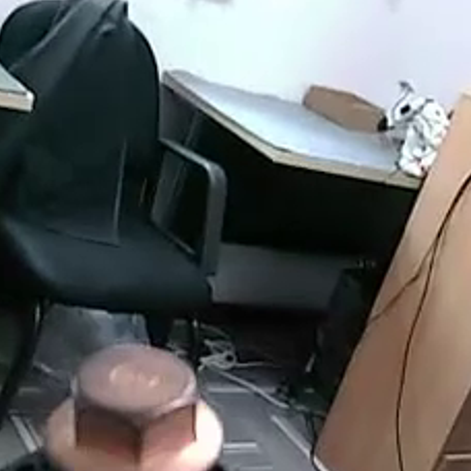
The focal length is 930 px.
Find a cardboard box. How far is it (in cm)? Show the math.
Location: (341, 108)
Edges: (307, 89), (379, 125)
Span in pixels = √((379 − 307)² + (125 − 89)²) = 80 px
Real span ≈ 23.8 cm
Depth = focal length × real span / span in pixels = 930 × 23.8 / 80 = 276.7 cm
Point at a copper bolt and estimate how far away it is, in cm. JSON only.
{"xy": [135, 434], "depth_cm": 11.7}
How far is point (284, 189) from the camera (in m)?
2.723
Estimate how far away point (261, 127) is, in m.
2.296
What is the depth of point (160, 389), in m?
0.119
